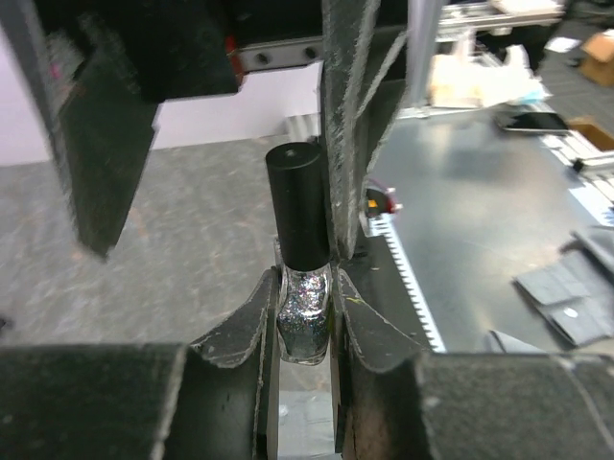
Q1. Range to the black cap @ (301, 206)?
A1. It's roughly 10.0 cm from the lens.

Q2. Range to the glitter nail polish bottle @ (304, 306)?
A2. It's roughly 11.1 cm from the lens.

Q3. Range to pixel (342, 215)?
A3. It's roughly 10.5 cm from the lens.

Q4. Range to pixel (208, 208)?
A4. It's roughly 64.8 cm from the lens.

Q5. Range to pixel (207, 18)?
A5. It's roughly 13.5 cm from the lens.

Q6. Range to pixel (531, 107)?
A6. It's roughly 83.8 cm from the lens.

